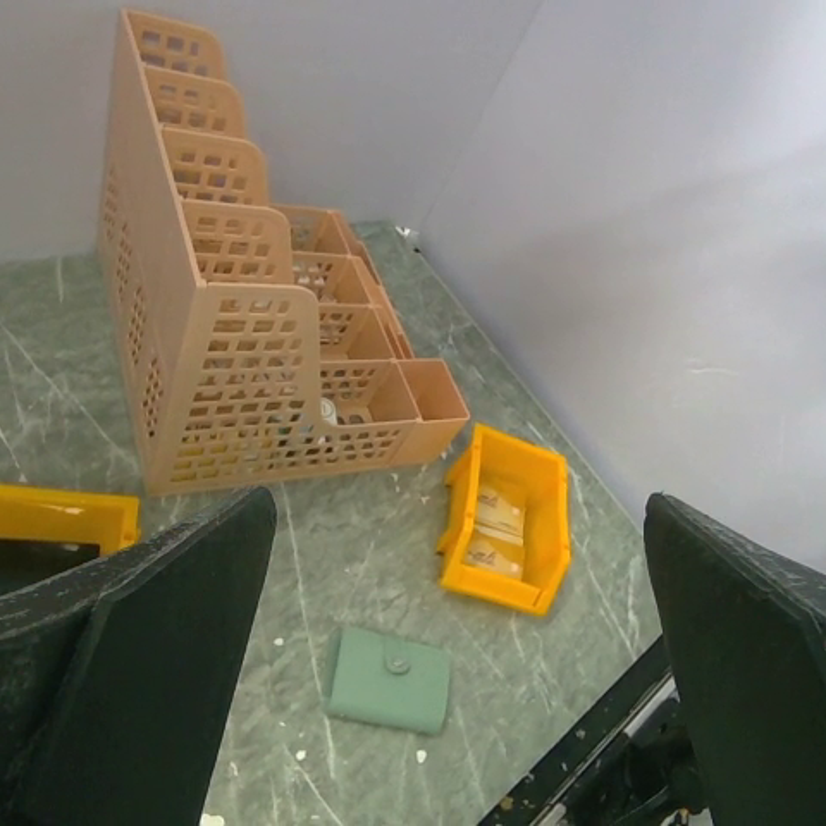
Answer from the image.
will need to grip the yellow bin @ (496, 455), how wide is it
=> The yellow bin @ (496, 455): about 12.9 cm.
longest dimension the yellow bin @ (496, 455)
=> 18.4 cm end to end.
Any idea how far the peach organizer @ (255, 317) is from the yellow bin @ (496, 455)?
=> Straight line: 36.7 cm.
